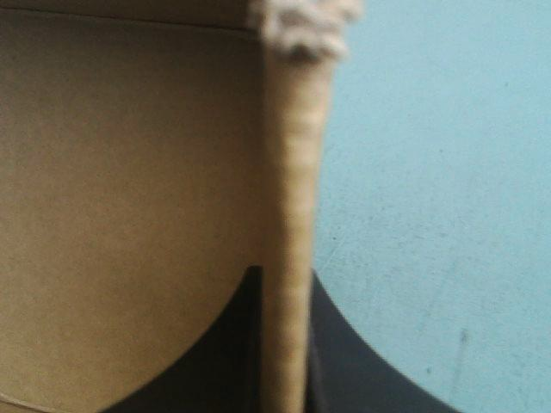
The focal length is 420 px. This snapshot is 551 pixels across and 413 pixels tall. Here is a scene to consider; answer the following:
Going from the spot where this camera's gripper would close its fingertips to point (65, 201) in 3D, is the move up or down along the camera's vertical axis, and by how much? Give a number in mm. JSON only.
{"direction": "up", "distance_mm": 27}

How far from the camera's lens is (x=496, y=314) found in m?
0.326

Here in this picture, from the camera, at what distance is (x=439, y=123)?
358mm

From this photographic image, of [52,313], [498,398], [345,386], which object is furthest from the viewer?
[498,398]

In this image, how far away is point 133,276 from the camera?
0.156 meters

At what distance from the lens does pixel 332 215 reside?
1.114ft

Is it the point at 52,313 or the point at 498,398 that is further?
the point at 498,398

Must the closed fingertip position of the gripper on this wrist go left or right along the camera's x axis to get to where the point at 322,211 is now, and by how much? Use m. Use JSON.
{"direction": "right", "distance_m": 0.037}

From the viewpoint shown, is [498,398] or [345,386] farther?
[498,398]

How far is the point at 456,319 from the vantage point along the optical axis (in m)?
0.325

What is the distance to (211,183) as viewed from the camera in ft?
0.501

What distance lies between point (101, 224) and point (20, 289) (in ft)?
0.125

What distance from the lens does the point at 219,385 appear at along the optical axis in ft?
0.216

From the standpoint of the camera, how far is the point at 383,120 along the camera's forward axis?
0.358 meters

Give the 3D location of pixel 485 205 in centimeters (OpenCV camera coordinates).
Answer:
(16.9, 1.5, 34.4)

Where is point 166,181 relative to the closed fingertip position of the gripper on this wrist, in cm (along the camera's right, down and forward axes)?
(-4.0, -3.4, 3.1)

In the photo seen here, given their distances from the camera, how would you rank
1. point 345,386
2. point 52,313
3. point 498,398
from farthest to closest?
point 498,398 > point 52,313 > point 345,386

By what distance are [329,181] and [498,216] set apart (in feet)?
0.451

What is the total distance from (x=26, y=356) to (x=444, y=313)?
0.916 ft

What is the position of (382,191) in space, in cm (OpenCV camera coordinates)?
(8.8, 0.4, 34.5)

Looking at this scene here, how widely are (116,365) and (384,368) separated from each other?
12.2cm

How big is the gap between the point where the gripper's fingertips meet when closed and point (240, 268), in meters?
0.036

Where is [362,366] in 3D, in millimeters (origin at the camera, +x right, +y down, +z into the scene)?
(15, 31, 73)

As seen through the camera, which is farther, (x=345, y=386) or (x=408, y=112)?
(x=408, y=112)

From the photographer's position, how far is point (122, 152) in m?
0.152

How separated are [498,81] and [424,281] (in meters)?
0.184

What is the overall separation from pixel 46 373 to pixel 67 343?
14mm
